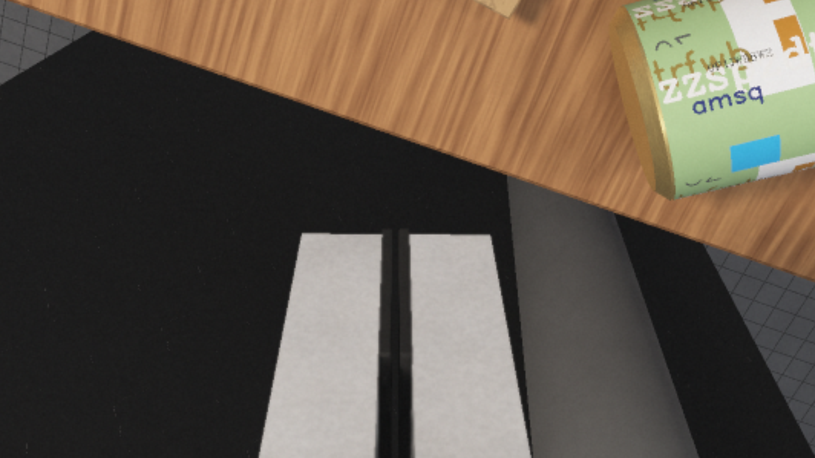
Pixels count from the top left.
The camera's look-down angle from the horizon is 62°.
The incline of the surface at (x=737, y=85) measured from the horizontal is 19°.
